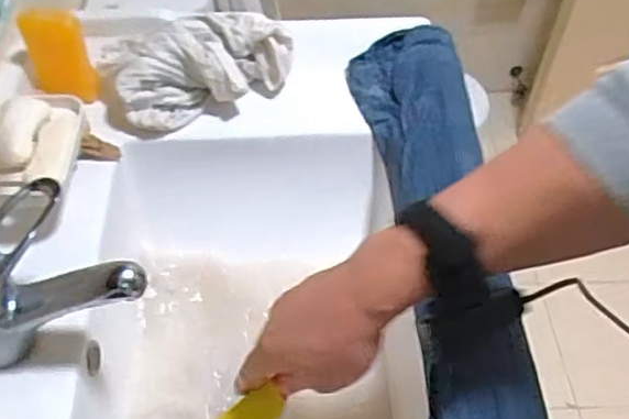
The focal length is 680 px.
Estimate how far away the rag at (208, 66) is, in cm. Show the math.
Edges: (111, 100), (290, 36)
Actual span: about 20.4 cm
Span in the image = sqrt((290 - 111)^2 + (100 - 36)^2) = 190 px
Distance from the camera = focal length * actual span / span in the image = 680 * 20.4 / 190 = 73.0 cm
